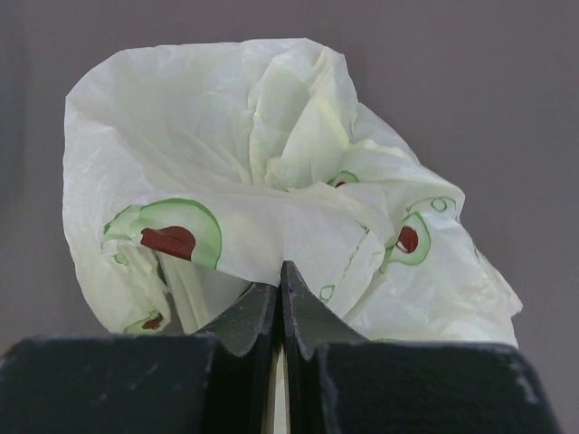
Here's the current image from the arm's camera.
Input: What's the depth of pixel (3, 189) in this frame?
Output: 34.1 cm
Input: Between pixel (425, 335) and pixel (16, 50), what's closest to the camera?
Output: pixel (425, 335)
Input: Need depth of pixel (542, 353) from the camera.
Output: 34.1 cm
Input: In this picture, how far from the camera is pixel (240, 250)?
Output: 15.3 cm
